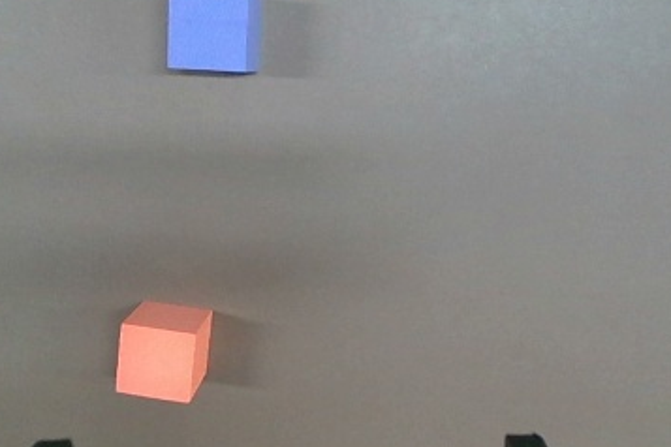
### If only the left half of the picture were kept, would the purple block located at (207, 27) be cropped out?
No

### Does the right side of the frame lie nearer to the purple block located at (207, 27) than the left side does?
No

